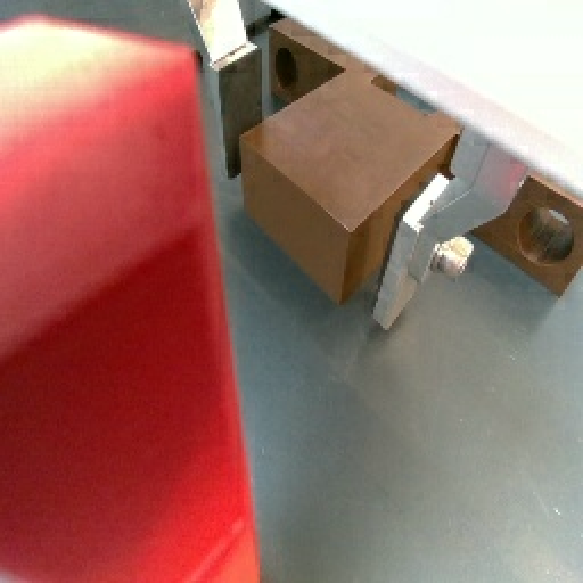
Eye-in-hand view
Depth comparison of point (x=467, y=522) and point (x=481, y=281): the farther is point (x=481, y=281).
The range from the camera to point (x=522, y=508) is 4.1 inches.
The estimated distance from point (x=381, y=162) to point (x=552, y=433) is 3.6 inches.
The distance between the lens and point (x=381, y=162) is 5.5 inches.
